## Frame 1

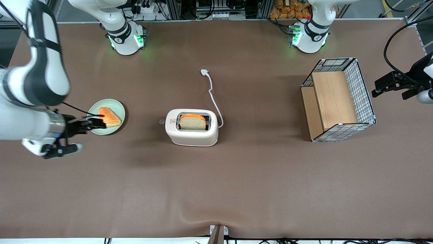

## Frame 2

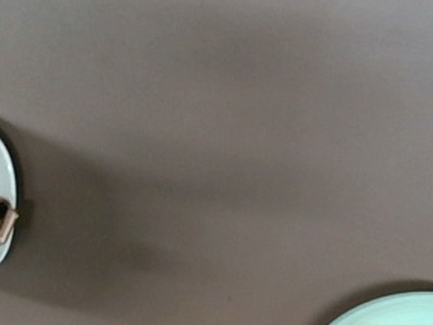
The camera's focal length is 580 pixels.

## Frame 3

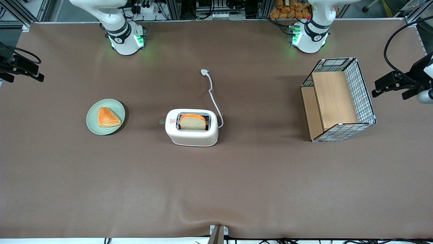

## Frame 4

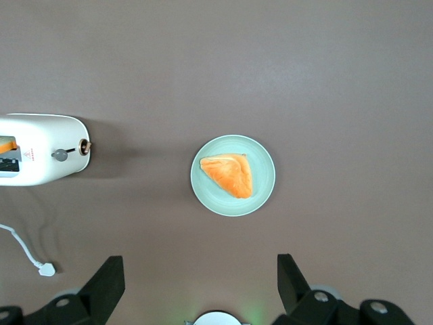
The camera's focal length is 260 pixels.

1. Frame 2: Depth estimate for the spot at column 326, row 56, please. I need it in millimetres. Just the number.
390
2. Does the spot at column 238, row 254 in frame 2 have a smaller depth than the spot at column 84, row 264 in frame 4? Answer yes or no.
yes
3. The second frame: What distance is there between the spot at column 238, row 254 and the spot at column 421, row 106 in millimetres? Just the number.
170
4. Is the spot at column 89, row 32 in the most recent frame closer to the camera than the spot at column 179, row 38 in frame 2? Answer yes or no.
no
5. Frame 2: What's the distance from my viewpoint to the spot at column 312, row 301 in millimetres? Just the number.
431
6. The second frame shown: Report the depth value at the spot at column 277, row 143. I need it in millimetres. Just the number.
411
